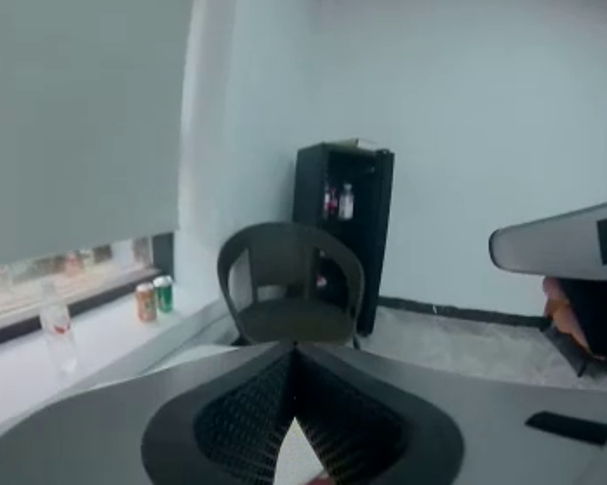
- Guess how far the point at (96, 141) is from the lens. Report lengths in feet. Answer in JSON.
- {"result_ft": 2.0}
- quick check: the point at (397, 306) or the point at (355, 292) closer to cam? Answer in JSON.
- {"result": "point at (355, 292)"}
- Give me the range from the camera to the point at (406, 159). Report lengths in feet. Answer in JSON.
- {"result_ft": 5.5}
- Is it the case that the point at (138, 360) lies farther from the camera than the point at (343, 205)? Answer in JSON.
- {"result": false}
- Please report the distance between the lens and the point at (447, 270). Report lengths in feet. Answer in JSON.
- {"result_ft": 5.7}
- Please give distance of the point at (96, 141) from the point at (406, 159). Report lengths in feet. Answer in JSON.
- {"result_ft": 5.6}
